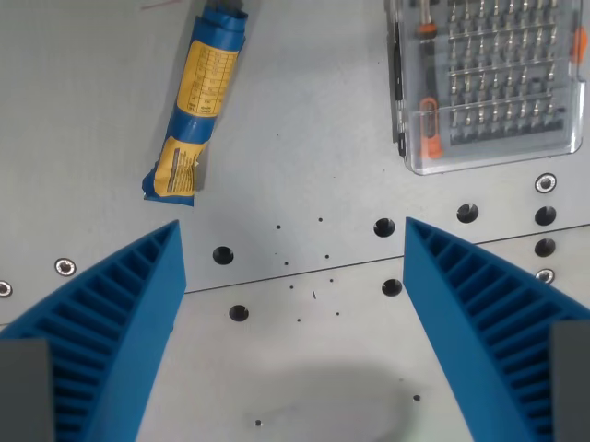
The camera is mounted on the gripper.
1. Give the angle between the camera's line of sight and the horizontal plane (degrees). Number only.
64
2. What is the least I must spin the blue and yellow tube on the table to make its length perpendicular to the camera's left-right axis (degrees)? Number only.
23
